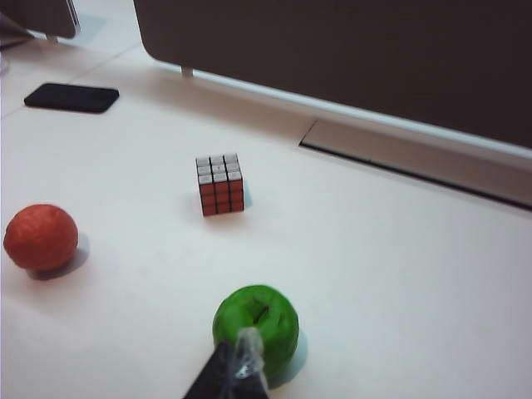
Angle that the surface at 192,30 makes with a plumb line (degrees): 1°
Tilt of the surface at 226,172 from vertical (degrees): 89°
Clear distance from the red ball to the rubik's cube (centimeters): 14.8 centimetres
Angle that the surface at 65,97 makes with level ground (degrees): 1°
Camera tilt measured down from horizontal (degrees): 44°
